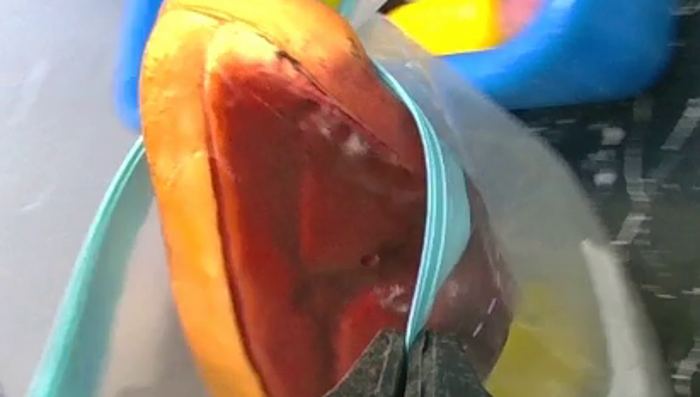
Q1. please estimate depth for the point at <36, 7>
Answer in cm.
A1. 65.4

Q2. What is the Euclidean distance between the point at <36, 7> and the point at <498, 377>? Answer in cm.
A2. 60.4

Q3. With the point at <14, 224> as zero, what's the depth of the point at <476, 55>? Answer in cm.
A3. -39.0

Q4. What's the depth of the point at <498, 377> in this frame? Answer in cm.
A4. 15.6

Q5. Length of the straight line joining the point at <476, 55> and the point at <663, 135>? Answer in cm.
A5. 12.8

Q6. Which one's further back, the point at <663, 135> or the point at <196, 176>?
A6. point at <663, 135>

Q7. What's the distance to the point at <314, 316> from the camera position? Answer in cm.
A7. 15.7

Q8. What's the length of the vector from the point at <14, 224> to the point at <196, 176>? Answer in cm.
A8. 58.2

